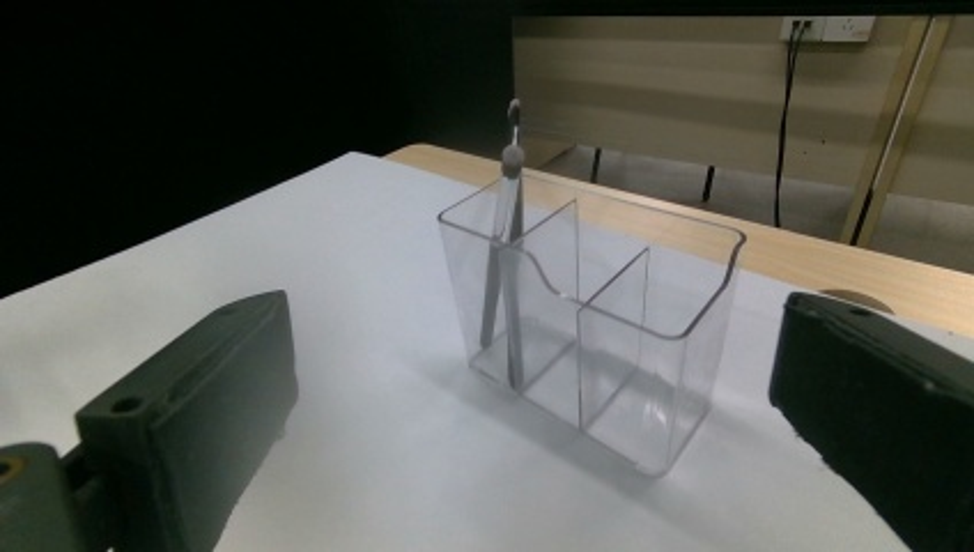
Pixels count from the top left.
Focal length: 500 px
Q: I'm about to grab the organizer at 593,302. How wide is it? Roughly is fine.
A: around 131mm
